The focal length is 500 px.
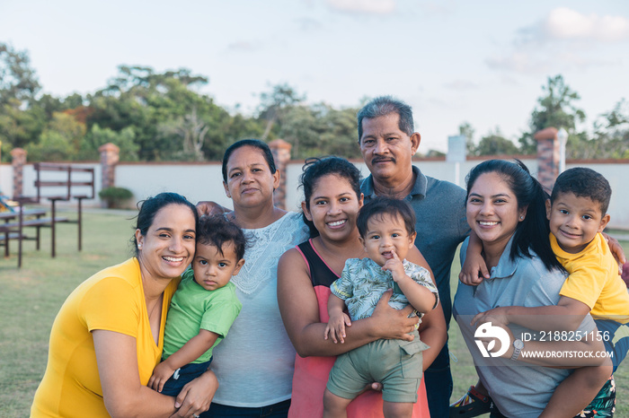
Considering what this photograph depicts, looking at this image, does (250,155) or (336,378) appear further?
(250,155)

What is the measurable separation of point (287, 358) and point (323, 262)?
48cm

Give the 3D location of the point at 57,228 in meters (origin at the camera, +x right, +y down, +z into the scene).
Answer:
(-7.26, 0.54, 14.11)

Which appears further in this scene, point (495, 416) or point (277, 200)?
point (277, 200)

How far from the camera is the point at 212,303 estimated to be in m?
2.00

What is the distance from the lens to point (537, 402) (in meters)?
2.02

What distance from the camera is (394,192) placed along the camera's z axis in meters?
2.68

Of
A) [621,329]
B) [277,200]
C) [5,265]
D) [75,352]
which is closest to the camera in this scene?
[75,352]

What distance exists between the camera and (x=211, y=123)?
29266mm

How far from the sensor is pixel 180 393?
1928 mm

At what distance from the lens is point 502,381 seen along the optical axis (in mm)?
2074

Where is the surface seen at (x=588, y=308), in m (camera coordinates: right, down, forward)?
(1.03, 0.37, 1.87)

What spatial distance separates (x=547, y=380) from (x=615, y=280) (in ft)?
1.60

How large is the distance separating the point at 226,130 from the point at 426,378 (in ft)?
93.6

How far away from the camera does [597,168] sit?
13.9 meters

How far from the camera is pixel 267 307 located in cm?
216

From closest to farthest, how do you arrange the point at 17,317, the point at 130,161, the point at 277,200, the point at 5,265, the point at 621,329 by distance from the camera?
the point at 621,329 < the point at 17,317 < the point at 5,265 < the point at 277,200 < the point at 130,161

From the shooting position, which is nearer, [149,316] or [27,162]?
[149,316]

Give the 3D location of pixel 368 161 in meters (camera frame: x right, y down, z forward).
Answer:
(0.28, -0.25, 2.61)

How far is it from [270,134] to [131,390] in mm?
29686

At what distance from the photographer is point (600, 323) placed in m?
2.05

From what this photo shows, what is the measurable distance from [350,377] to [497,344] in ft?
2.09

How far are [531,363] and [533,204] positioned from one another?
2.16ft
